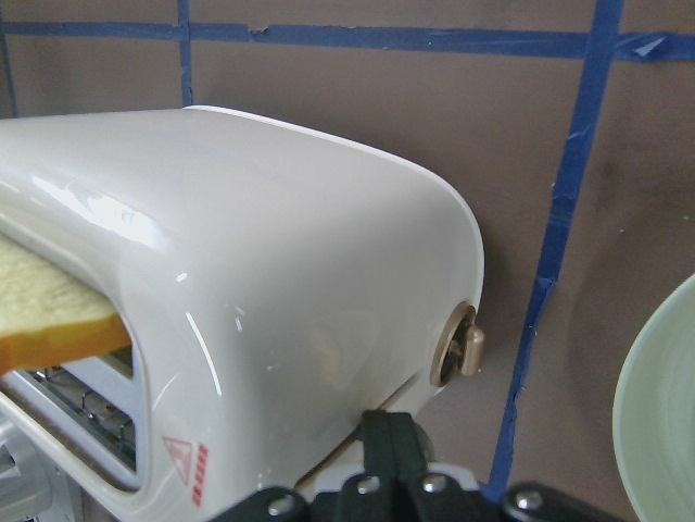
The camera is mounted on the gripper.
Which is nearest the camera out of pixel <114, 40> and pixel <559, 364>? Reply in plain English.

Pixel <559, 364>.

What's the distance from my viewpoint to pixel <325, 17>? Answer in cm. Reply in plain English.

Its depth is about 26.3 cm.

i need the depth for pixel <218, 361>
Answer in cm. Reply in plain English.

The depth is 12.8 cm.

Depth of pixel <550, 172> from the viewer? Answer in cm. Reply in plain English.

22.3 cm from the camera.

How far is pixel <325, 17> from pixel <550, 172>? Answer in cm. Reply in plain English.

It's about 14.0 cm.

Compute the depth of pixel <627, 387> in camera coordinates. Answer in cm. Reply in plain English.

I'd estimate 20.7 cm.

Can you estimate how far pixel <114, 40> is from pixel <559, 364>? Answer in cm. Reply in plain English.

roughly 36.2 cm

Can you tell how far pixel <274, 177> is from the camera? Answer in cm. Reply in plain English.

18.9 cm, roughly.

